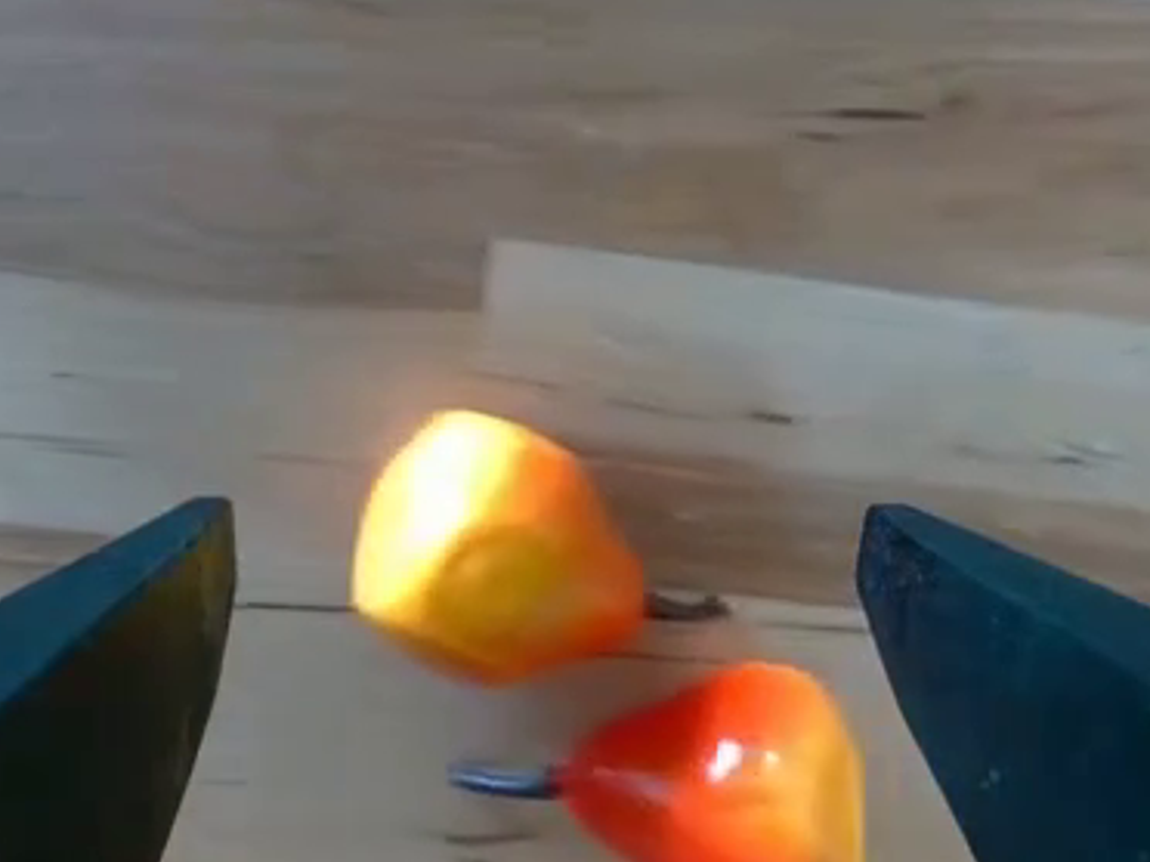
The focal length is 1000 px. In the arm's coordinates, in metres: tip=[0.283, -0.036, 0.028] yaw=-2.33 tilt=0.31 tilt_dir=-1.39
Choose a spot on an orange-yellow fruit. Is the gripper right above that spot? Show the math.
Orange-yellow fruit: pixel (493, 548)
Going straight down, the gripper lands at: (543, 550)
Error right in the picture ≈ -0.007 m
Error up in the picture ≈ 0.002 m
Picture right, in the arm's axes = (cos(yaw), sin(yaw)) = (cos(-2.33), sin(-2.33)) = (-0.688, -0.725)
Picture up, in the arm's axes = (-sin(yaw), cos(yaw)) = (0.725, -0.688)
Move = error right × picture right + error up × picture up = -0.007 × (-0.688, -0.725) + 0.002 × (0.725, -0.688) = (0.006, 0.004) m
Target = tip + move = (0.283, -0.036) + (0.006, 0.004) = (0.289, -0.032) m
Distance to move = √(0.006² + 0.004²) = 0.007 m
Lined up (within 0.02 m)? 0.007 < 0.02, so yes
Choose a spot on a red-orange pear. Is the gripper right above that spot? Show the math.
Red-orange pear: pixel (724, 792)
Going straight down, the gripper lands at: (543, 550)
Error right in the picture ≈ 0.020 m
Error up in the picture ≈ -0.028 m
Picture right, in the arm's axes = (cos(yaw), sin(yaw)) = (cos(-2.33), sin(-2.33)) = (-0.688, -0.725)
Picture up, in the arm's axes = (-sin(yaw), cos(yaw)) = (0.725, -0.688)
Move = error right × picture right + error up × picture up = 0.020 × (-0.688, -0.725) + (-0.028) × (0.725, -0.688) = (-0.034, 0.005) m
Target = tip + move = (0.283, -0.036) + (-0.034, 0.005) = (0.249, -0.031) m
Distance to move = √((-0.034)² + 0.005²) = 0.034 m
Lined up (within 0.02 m)? 0.034 ≥ 0.02, so no
